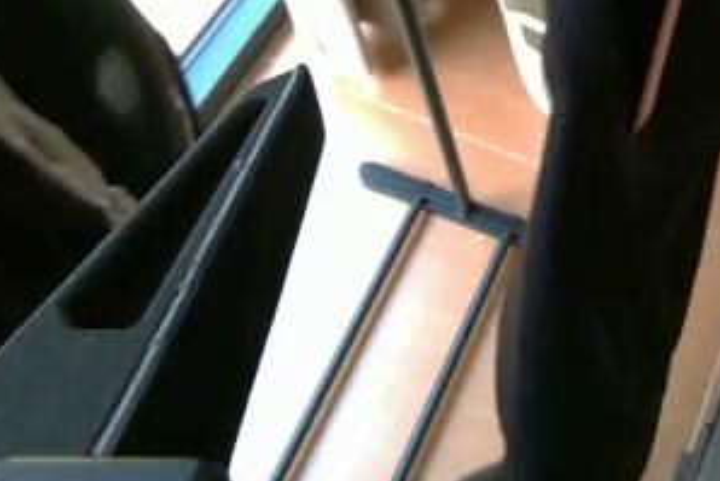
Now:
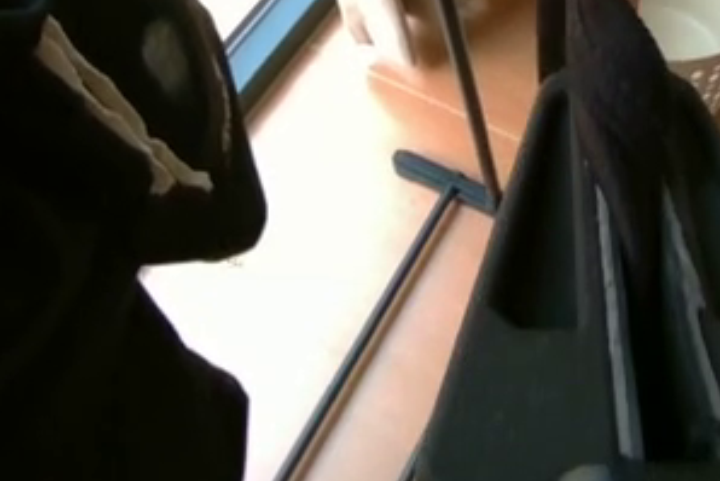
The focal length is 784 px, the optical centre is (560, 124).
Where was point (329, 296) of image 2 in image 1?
[301, 315]
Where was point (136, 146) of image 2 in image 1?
[92, 201]
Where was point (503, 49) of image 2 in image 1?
[462, 52]
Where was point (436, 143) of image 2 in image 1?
[401, 153]
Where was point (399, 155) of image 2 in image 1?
[365, 167]
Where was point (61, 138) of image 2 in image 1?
[6, 202]
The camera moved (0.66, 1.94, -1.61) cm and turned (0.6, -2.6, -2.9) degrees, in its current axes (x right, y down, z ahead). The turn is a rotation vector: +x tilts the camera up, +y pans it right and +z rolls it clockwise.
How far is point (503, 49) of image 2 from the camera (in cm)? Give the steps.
In image 1: (462, 52)
Lens distortion: small
Without the rotation = (462, 52) rotated by (-0.6, 2.6, 2.9) degrees = (502, 57)
Shift in y = 57 - 49 = 8 px, too small to triangulate
Estimated depth ~ 158.9 cm
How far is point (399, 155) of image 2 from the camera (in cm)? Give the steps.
In image 1: (365, 167)
Lens distortion: small
Without the rotation = (365, 167) rotated by (-0.6, 2.6, 2.9) degrees = (400, 166)
Shift in y = 166 - 155 = 11 px
Pixels from centre = 166 - 124 = 42 px
Depth = (focal length * move down - pixels from centre * move ahead) / shift = (784 * 1.94 - 42 * (-1.61)) / 11 = (1520.96 - (-67.62)) / 11 = 1588.58 / 11 = 144.4 cm
